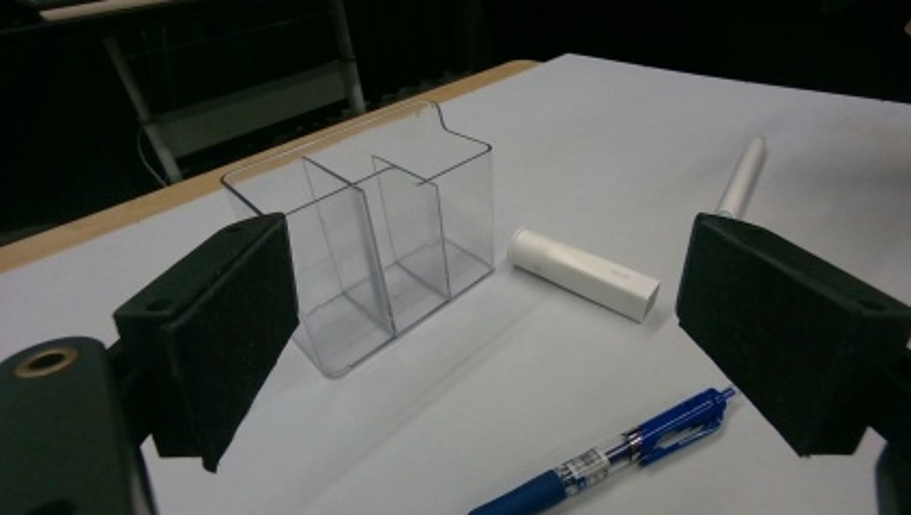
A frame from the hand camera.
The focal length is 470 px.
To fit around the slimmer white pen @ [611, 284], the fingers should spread 25 millimeters.
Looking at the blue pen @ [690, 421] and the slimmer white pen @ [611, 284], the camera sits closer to the blue pen.
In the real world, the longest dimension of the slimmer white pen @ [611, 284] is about 90 millimeters.
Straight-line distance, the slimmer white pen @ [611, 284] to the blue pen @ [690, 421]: 83 millimeters.
